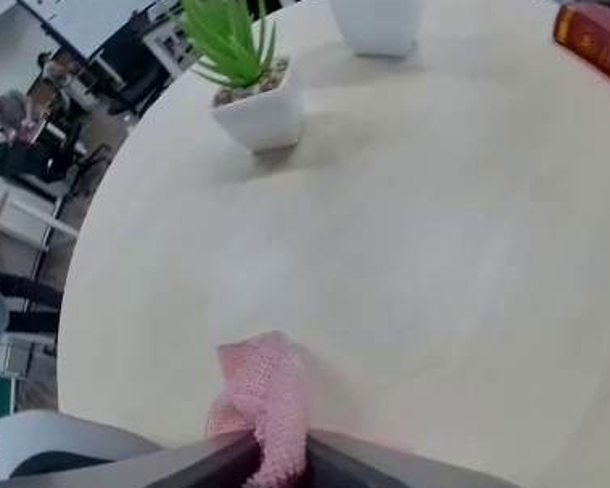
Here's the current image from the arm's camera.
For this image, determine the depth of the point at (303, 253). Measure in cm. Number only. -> 13
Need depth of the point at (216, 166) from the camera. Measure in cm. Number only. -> 19
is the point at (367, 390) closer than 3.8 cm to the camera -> nope
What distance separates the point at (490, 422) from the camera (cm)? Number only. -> 7
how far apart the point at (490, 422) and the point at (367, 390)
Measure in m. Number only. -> 0.06
